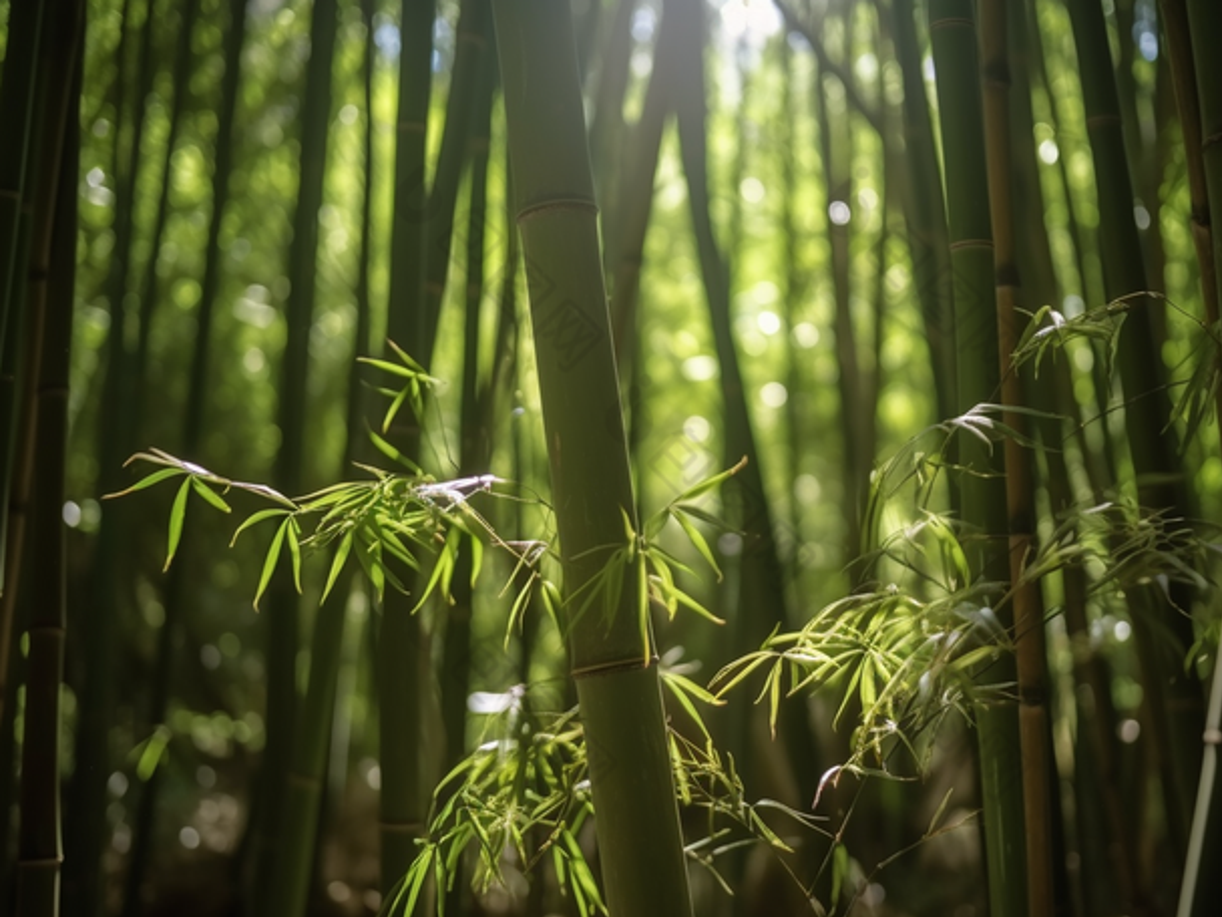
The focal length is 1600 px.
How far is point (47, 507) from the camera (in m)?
1.98
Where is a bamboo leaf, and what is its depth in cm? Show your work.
Position in the image: (177, 519)
Endpoints: (165, 570), (187, 477)
Apparent span = √((187 - 165)² + (570 - 477)²) = 96 px
Physical span ≈ 9.0 cm
Distance from the camera = focal length · physical span / apparent span = 1600 · 9.0 / 96 = 150.0 cm
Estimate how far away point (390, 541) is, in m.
1.54
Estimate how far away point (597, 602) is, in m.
1.37
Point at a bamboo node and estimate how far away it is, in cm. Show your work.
Position in the image: (614, 666)
Endpoints: (571, 674), (658, 660)
Apparent span = √((658 - 571)² + (674 - 660)²) = 88 px
Physical span ≈ 7.5 cm
Distance from the camera = focal length · physical span / apparent span = 1600 · 7.5 / 88 = 136.4 cm
